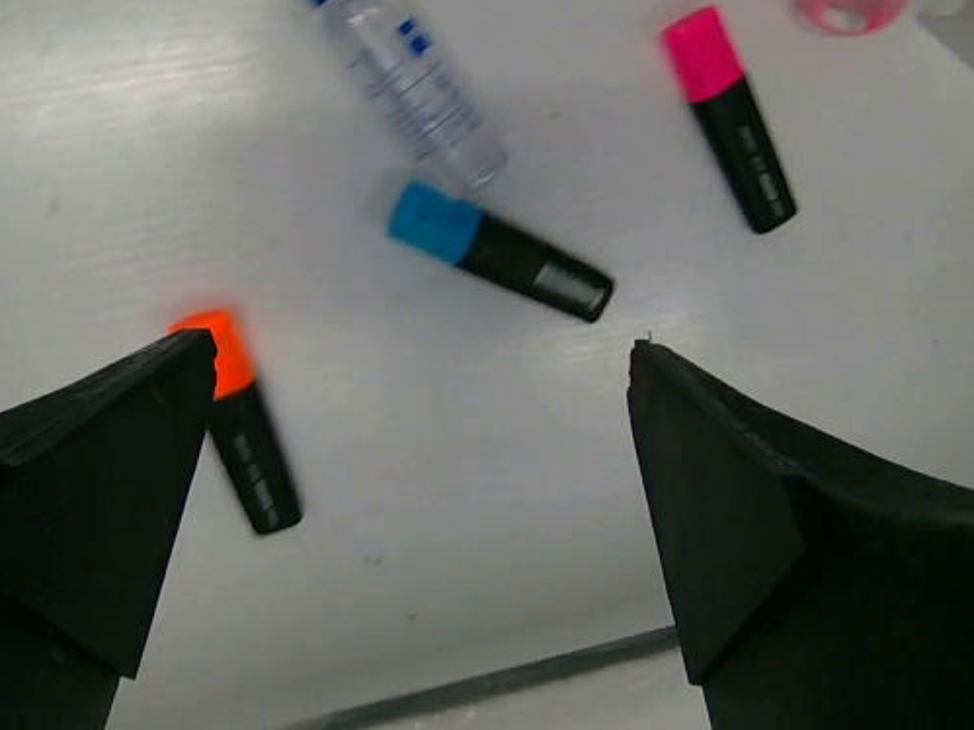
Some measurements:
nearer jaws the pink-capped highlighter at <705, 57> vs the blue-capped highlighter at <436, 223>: the blue-capped highlighter
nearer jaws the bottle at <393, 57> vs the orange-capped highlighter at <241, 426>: the bottle
